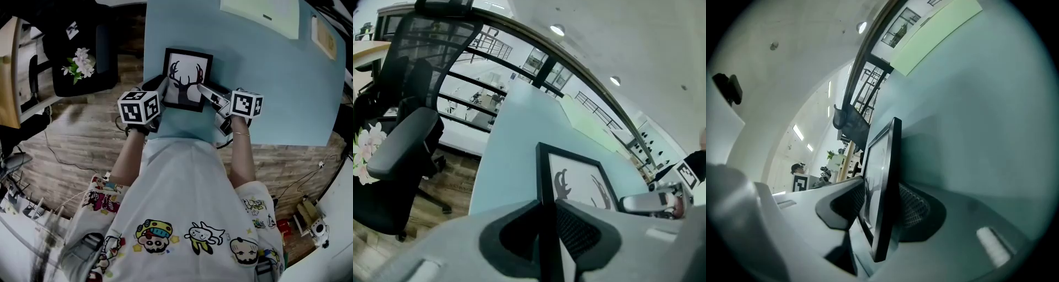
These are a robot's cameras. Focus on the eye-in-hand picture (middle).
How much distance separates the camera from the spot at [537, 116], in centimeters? Approximately 26.9 cm
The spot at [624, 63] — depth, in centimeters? Approximately 260.9 cm
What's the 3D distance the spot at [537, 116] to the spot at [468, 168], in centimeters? Approximately 71.8 cm
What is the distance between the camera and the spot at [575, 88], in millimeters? Approximately 5583 mm
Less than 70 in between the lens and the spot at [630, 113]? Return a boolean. False
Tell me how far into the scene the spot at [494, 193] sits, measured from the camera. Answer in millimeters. Approximately 93 mm
